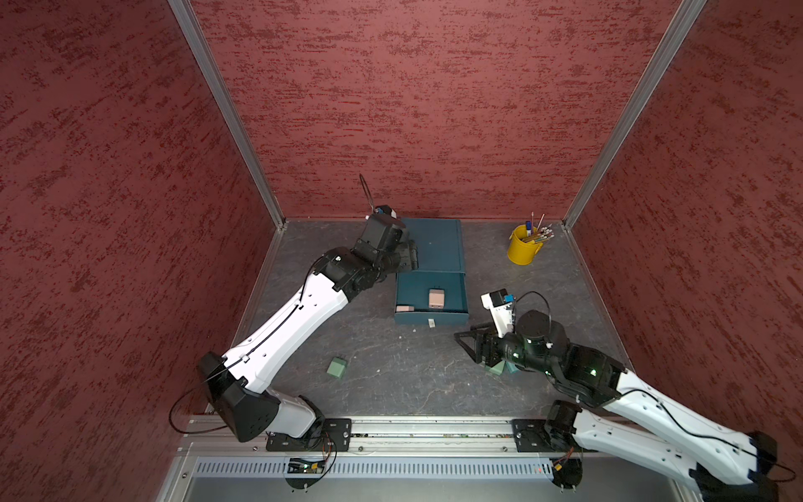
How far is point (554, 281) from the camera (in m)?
1.057
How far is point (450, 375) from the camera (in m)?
0.853
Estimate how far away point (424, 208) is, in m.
1.235
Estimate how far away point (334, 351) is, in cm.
89.6
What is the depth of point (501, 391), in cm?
83.0
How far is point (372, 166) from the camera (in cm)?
106.6
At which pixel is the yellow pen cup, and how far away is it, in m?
(521, 252), 1.059 m
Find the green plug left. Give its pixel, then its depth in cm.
(337, 367), 84.2 cm
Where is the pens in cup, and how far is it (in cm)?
(539, 233), 97.2 cm
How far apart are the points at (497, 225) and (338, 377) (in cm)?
81.4
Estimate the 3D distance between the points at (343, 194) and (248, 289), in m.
0.479
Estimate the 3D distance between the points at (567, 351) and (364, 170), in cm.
84.4
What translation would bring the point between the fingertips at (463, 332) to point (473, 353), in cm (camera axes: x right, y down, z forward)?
0.9, 2.5, -6.3
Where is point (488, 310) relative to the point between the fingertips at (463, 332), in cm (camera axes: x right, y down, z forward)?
3.9, -6.5, -6.8
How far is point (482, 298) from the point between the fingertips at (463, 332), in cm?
10.9
